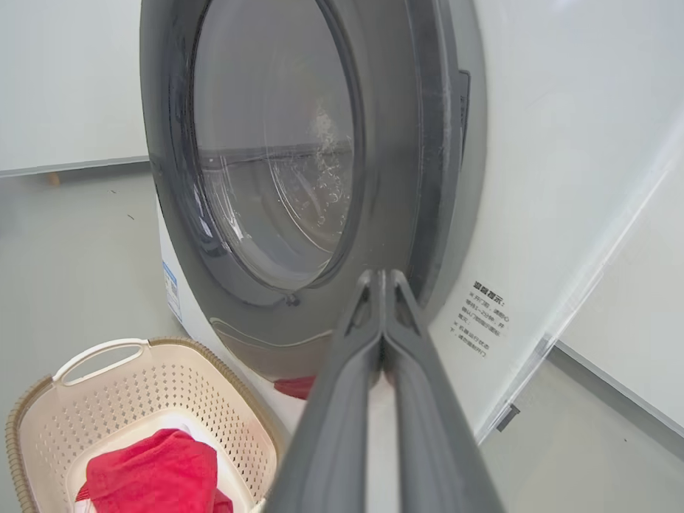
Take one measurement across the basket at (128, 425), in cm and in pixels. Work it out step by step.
Physical size ≈ 27.3 cm
Edges: (7, 425), (274, 425)
Size in pixels = 274 - 7 = 267 px
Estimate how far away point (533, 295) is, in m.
0.196
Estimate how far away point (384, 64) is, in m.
0.180
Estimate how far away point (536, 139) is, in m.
0.176
